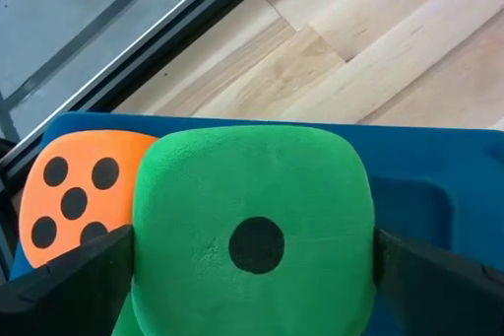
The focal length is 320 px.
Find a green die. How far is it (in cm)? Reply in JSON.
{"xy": [250, 257], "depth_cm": 9.6}
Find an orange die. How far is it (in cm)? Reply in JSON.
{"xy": [78, 197], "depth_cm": 16.2}
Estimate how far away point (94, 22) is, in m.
1.463
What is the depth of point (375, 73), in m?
0.211
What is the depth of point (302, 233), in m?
0.096
